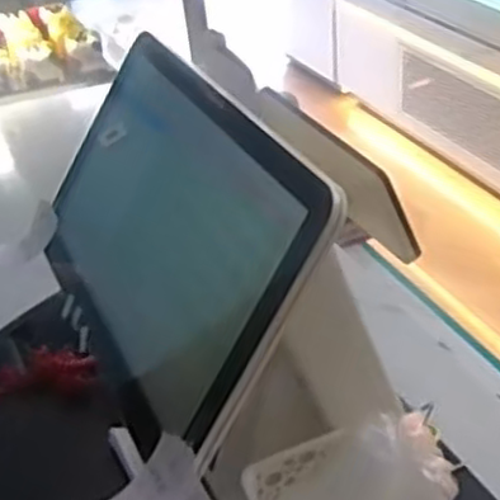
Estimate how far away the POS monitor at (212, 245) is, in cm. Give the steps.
Endpoints: (285, 147), (128, 427)
True size ≈ 26.2 cm
Size in pixels = √((285 - 128)² + (427 - 147)²) = 321 px
Focal length ≈ 850 px
Depth = focal length · true size / size in pixels = 850 · 26.2 / 321 = 69.4 cm
